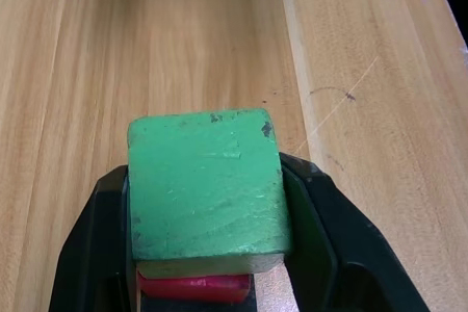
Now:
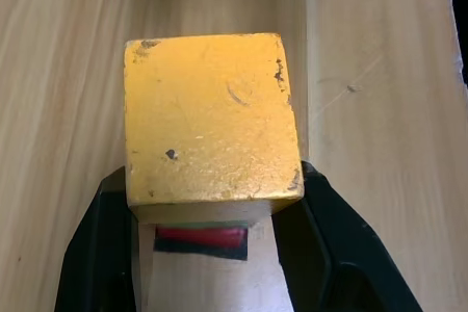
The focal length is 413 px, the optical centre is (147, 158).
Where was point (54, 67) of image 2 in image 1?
[9, 108]
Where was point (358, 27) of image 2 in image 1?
[346, 29]
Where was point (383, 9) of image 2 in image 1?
[370, 7]
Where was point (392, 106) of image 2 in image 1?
[401, 111]
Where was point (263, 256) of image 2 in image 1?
[275, 307]
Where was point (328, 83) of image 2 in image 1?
[323, 93]
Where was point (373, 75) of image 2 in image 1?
[373, 78]
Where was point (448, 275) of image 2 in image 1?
out of view
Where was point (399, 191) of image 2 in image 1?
[428, 209]
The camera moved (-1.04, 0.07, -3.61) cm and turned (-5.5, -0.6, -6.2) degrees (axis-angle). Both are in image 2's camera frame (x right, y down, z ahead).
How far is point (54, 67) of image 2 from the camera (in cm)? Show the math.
Match in image 1: (9, 108)
Lens distortion: small
With the camera's turn undone = (9, 108) rotated by (5.5, 0.6, 6.2) degrees = (20, 53)
Shift in x = 20 - 54 = -34 px
Pixels from centre = 20 - 147 = -127 px
Depth = (focal length × move right - pixels from centre × move ahead) / shift = (413 × (-1.04) - (-127) × (-3.61)) / (-34) = (-429.52 - 458.47) / (-34) = -887.99 / (-34) = 26.1 cm
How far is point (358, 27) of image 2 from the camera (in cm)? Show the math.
Match in image 1: (346, 29)
Lens distortion: small
With the camera's turn undone = (346, 29) rotated by (5.5, 0.6, 6.2) degrees = (374, 7)
Shift in y = 7 - 27 = -20 px
Pixels from centre = 7 - 158 = -151 px
Depth = (focal length × move down - pixels from centre × move ahead) / shift = (413 × 0.07 - (-151) × (-3.61)) / (-20) = (28.91 - 545.11) / (-20) = -516.2 / (-20) = 25.8 cm
